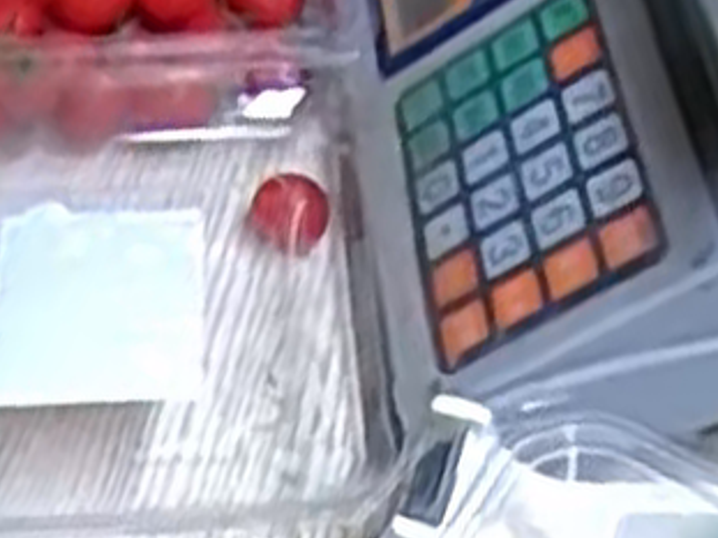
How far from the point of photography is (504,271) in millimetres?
469

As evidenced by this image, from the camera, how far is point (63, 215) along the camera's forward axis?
1.644ft

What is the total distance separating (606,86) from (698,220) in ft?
0.228

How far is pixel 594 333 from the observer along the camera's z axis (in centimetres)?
43.8

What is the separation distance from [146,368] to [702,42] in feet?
0.598

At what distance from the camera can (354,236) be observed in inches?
20.42

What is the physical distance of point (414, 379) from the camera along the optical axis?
47.7 centimetres

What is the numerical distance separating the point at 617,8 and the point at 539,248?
0.096 metres

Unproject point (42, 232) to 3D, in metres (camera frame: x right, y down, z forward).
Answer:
(-0.096, -0.011, 0.496)

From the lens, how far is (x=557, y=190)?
0.469 metres

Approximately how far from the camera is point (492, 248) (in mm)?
475

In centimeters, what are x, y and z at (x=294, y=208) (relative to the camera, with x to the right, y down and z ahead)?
(-2.1, -1.9, 53.2)

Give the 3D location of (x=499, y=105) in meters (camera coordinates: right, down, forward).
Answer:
(0.043, -0.051, 0.517)

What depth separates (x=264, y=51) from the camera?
1.779ft

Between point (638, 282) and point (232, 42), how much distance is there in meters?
0.182

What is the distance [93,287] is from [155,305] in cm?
2.1

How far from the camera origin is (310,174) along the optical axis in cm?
53.9
